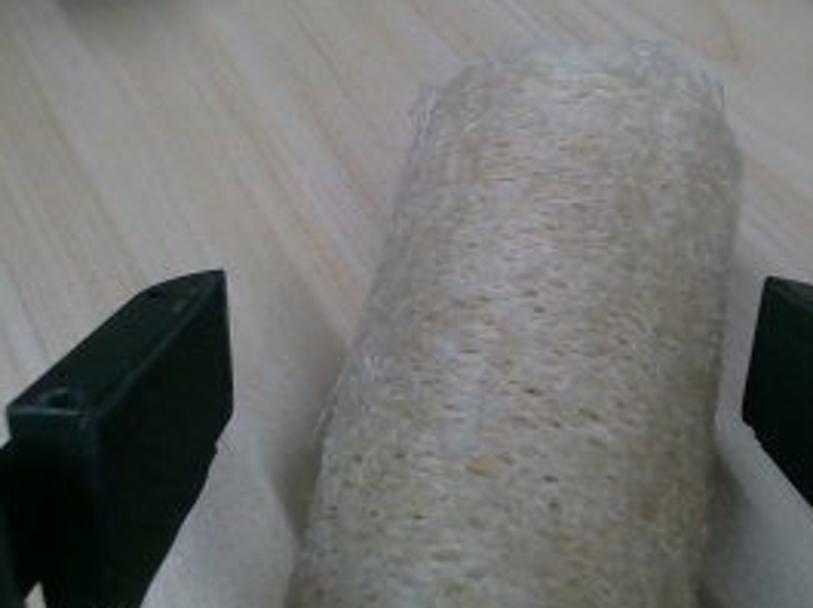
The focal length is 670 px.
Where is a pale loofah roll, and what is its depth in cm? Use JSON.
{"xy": [510, 495], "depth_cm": 6.4}
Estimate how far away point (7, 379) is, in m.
0.122
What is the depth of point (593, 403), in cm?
6.8
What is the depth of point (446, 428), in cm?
6.8
